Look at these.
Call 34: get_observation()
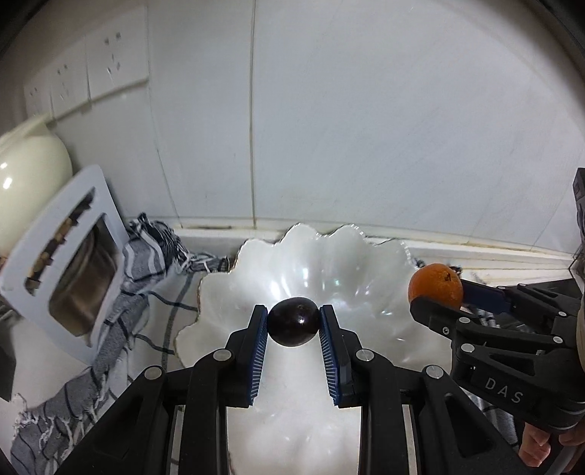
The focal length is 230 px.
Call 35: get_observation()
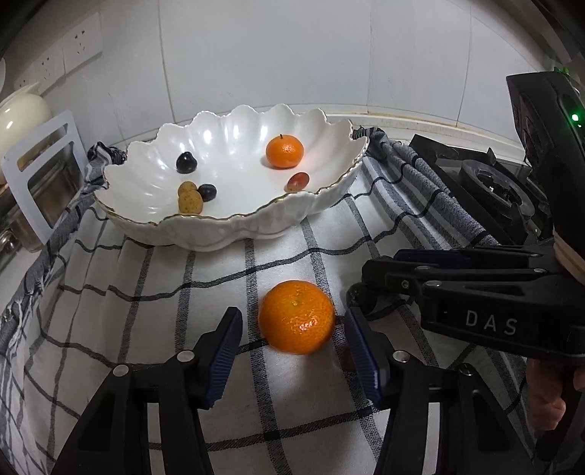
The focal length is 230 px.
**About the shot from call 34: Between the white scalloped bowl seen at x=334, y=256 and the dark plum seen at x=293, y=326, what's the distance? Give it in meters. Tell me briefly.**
Somewhere around 0.17 m.

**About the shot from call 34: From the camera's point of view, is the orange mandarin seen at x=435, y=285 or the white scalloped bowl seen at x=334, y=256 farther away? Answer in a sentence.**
The white scalloped bowl lies farther out.

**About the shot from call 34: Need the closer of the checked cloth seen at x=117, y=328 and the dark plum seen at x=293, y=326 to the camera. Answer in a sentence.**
The dark plum sits closer.

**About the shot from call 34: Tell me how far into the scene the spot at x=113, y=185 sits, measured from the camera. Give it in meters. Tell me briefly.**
0.24 m, roughly.

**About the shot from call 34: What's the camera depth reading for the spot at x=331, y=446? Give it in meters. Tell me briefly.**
Roughly 0.14 m from the viewpoint.

